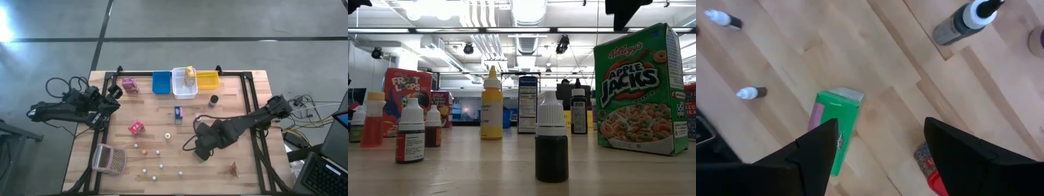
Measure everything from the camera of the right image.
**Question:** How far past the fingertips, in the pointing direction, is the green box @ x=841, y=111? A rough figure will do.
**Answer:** 5 cm.

